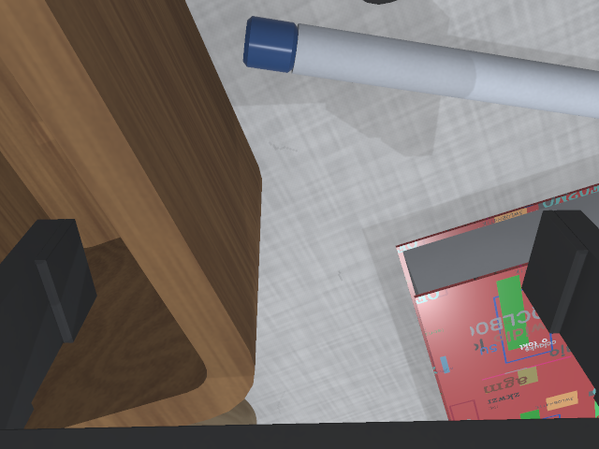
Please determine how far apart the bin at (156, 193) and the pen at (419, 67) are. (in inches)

2.9

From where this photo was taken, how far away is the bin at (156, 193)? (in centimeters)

6.3

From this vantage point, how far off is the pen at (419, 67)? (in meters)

0.111

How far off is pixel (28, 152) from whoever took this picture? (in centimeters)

12.6

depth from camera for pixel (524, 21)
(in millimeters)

117

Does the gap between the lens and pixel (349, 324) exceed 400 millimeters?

No

